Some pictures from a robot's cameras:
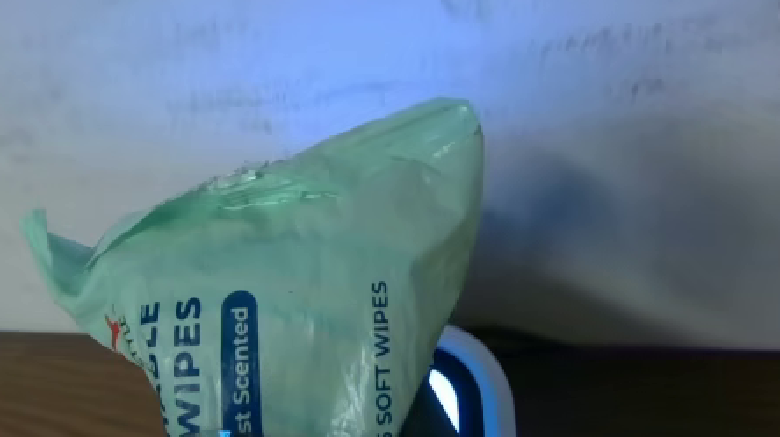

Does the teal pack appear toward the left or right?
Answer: left
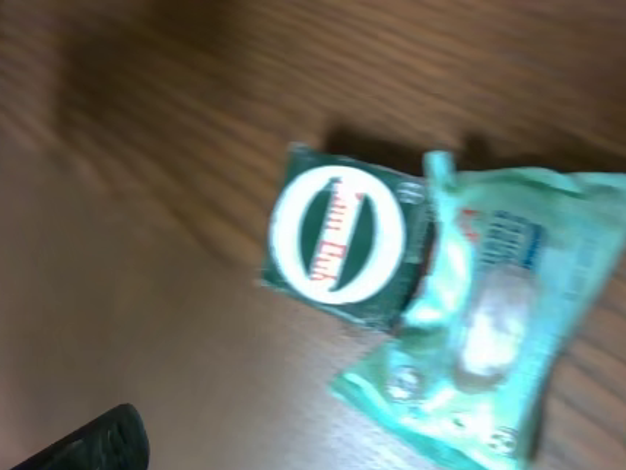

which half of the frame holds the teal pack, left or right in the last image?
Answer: right
